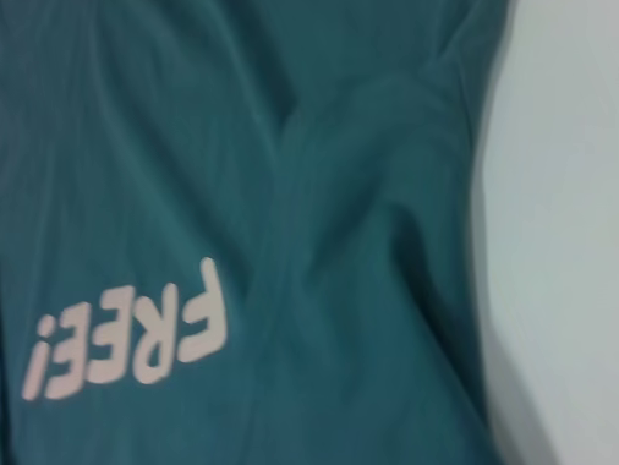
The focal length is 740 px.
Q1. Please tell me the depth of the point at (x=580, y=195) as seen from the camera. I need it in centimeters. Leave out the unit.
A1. 24.9

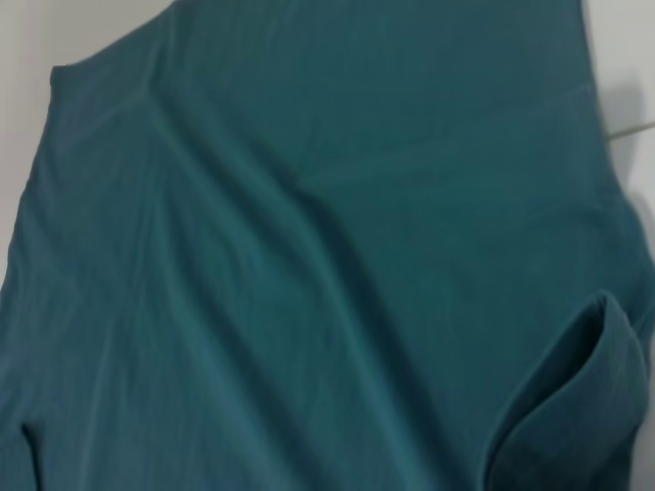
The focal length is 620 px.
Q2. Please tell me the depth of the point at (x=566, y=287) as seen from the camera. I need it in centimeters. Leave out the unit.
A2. 28.0

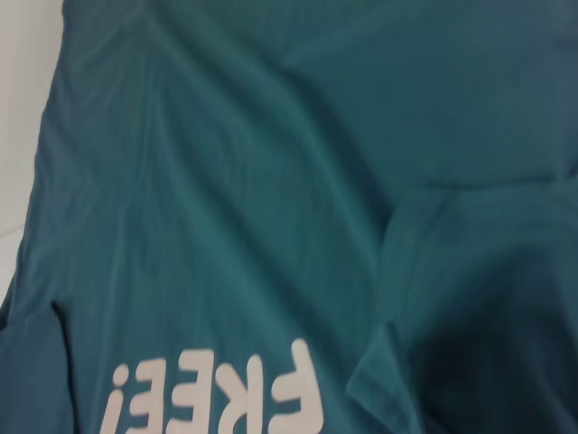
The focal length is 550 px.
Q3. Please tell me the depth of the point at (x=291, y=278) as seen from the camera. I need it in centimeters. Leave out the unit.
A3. 30.7

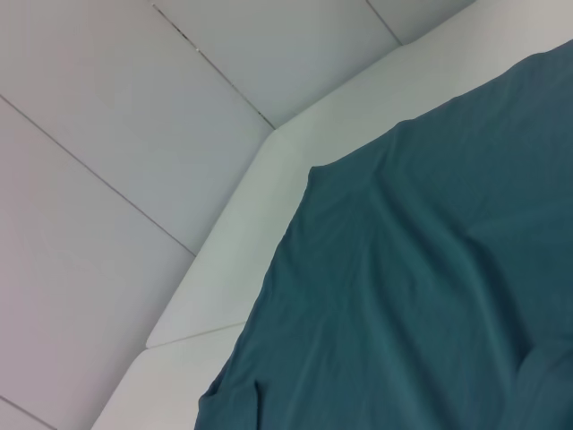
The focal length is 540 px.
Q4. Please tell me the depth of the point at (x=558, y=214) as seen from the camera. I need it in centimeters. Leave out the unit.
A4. 42.3

